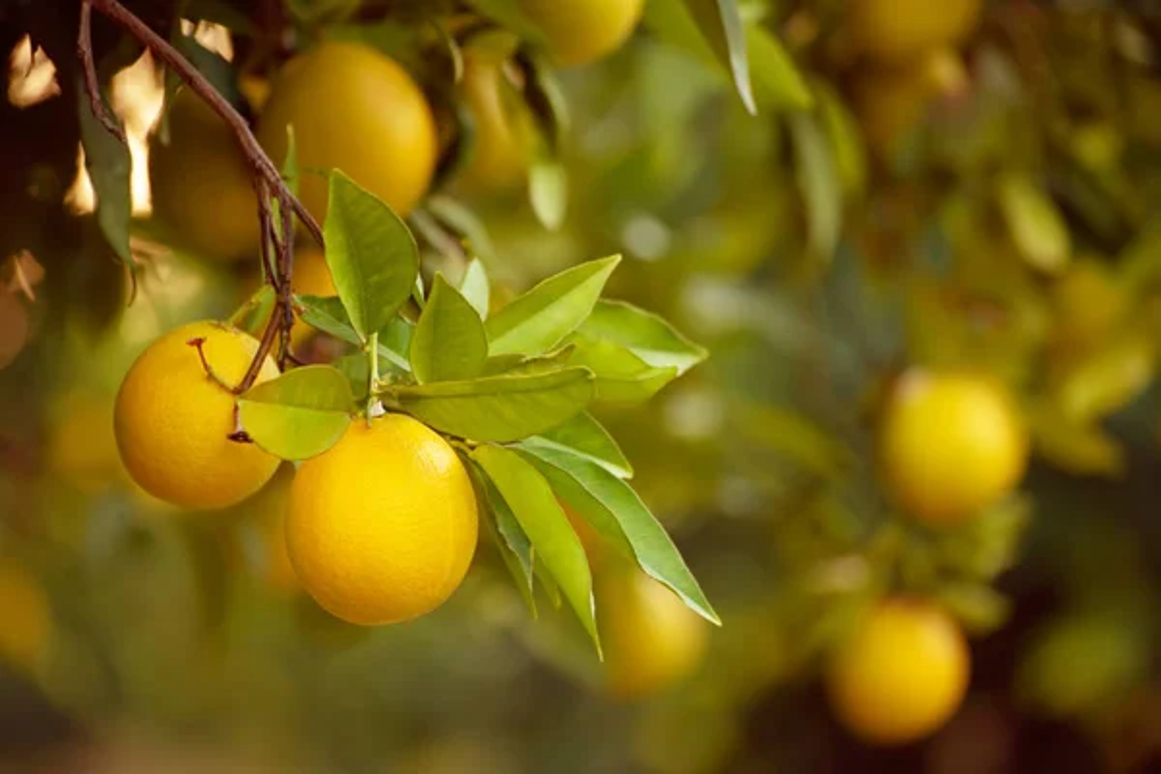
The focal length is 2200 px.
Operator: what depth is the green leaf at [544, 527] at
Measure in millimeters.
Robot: The green leaf at [544, 527] sits about 795 mm away.
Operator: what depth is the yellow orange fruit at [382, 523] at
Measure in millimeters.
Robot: The yellow orange fruit at [382, 523] sits about 772 mm away.
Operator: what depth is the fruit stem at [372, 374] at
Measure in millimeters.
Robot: The fruit stem at [372, 374] sits about 785 mm away.
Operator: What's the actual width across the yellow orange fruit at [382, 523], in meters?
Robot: Approximately 0.068 m.
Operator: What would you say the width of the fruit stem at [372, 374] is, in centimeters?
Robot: 0.4 cm
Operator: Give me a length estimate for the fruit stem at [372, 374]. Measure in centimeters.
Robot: around 3.3 cm
